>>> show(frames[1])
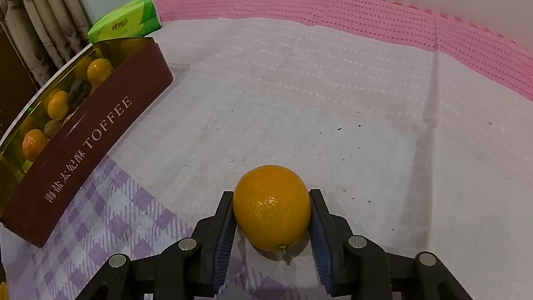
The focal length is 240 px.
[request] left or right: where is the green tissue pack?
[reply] left
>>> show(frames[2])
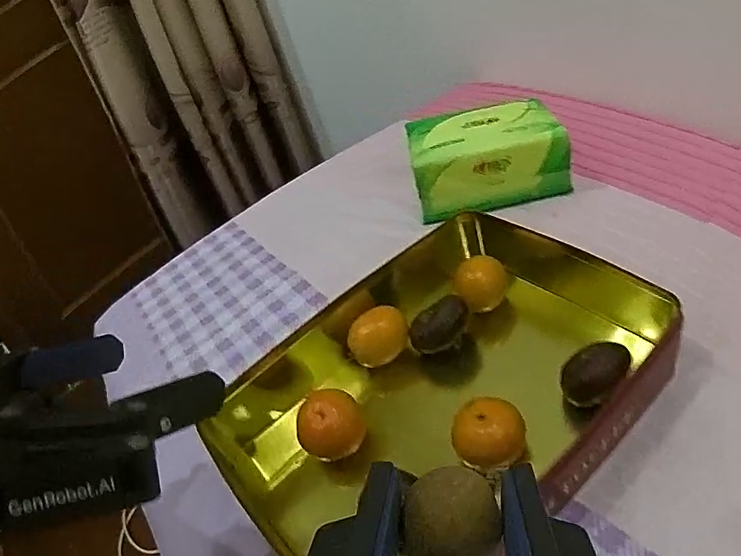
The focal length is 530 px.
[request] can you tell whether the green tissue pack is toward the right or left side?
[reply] right
